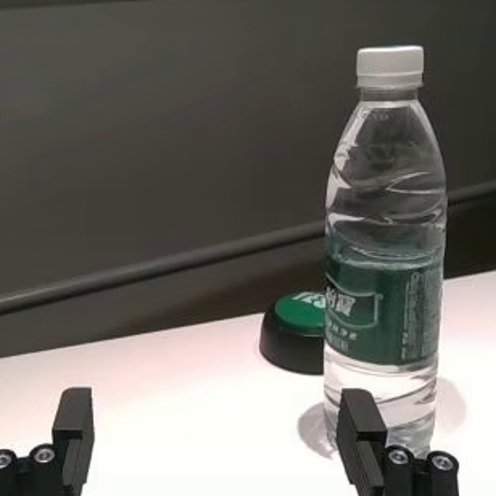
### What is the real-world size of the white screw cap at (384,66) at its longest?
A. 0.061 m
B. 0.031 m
B.

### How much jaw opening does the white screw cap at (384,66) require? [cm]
1.9 cm

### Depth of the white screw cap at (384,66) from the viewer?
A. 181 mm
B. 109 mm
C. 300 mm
C.

